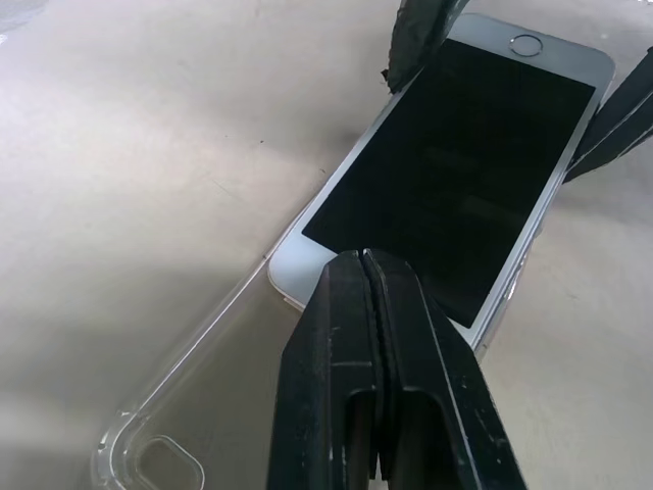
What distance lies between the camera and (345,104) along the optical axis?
0.142 metres

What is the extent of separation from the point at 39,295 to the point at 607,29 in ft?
0.745

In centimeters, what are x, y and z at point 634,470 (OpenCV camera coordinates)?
(6.6, 4.8, 8.6)

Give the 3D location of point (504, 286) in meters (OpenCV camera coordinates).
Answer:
(0.044, 0.010, 0.099)

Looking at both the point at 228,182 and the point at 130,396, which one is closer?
the point at 130,396

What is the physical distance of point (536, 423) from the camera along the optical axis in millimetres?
90

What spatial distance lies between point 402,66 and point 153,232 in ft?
0.284

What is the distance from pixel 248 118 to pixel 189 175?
0.098 ft

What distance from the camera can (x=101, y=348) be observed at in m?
0.097

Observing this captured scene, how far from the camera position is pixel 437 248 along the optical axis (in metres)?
0.105

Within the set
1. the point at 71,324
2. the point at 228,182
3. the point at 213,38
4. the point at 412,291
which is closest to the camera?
the point at 412,291

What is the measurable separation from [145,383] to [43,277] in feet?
0.140

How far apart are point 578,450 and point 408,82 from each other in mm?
107

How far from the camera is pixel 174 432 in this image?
8.8 cm

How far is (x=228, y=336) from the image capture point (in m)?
0.100

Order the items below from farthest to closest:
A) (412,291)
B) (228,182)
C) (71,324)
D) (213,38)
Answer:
(213,38) → (228,182) → (71,324) → (412,291)

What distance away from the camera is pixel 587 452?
0.087m

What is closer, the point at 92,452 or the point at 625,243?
the point at 92,452

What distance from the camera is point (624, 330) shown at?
4.05 inches

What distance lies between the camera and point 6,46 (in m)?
0.155

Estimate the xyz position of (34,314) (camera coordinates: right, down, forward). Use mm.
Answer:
(-74, 17, 101)

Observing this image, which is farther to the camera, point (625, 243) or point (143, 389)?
point (625, 243)

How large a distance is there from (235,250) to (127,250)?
30 mm
